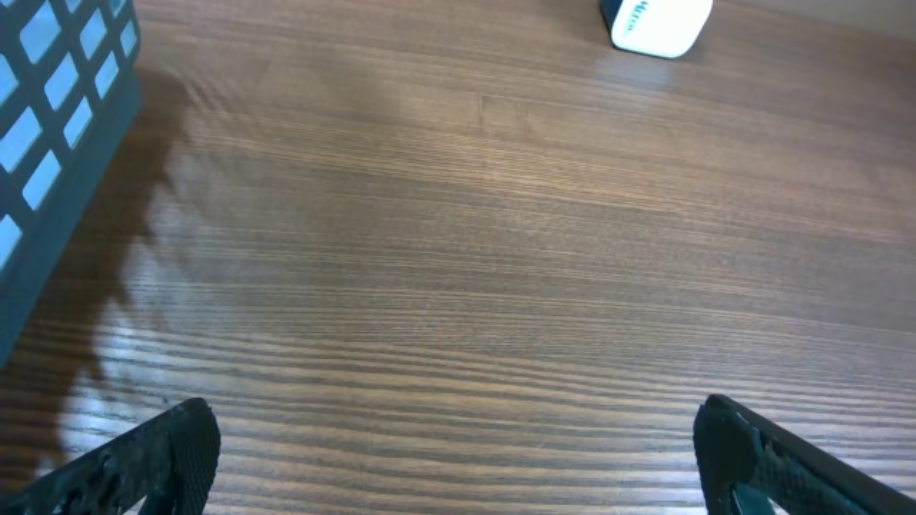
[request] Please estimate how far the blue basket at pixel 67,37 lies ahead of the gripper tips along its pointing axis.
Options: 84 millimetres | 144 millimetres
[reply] 144 millimetres
